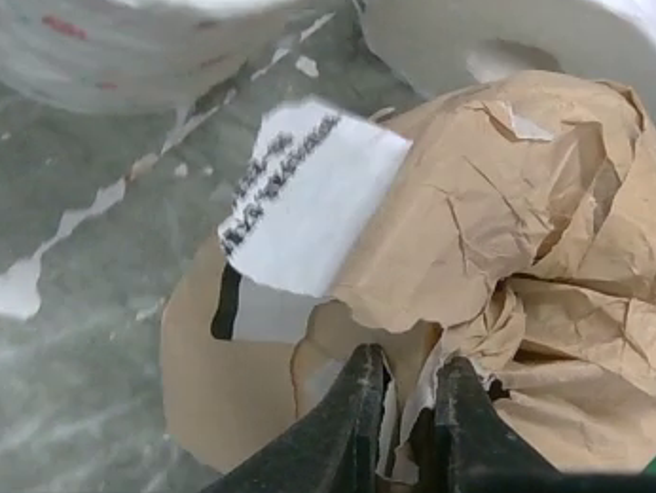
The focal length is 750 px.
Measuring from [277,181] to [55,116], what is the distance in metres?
0.132

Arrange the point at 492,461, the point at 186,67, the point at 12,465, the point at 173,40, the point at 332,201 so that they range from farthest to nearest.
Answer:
the point at 12,465
the point at 186,67
the point at 173,40
the point at 332,201
the point at 492,461

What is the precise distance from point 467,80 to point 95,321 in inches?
5.95

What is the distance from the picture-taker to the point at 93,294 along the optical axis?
0.830ft

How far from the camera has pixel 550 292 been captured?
0.156 meters

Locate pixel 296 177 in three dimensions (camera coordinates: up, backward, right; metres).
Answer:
(0.013, -0.143, -0.005)

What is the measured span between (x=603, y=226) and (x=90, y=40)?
0.120 metres

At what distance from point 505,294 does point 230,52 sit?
9.1 cm

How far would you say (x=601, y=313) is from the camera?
0.154 metres

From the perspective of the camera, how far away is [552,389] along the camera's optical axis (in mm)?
153

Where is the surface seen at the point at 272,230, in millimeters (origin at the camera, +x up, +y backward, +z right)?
(3, -142, -10)

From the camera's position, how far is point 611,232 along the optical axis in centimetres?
15.2

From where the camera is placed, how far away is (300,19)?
0.280 metres

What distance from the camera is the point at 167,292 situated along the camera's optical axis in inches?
10.27

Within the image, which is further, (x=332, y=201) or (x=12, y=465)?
(x=12, y=465)

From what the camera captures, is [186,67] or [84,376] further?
[84,376]

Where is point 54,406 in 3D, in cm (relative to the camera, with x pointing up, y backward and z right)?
(-5.1, -24.8, -8.5)

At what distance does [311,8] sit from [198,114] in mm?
59

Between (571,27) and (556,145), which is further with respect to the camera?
(571,27)

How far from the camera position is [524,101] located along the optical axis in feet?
0.492

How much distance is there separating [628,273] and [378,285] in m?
0.062

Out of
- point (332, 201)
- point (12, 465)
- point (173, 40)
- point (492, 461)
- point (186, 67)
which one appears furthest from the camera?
point (12, 465)

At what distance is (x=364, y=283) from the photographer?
129 millimetres
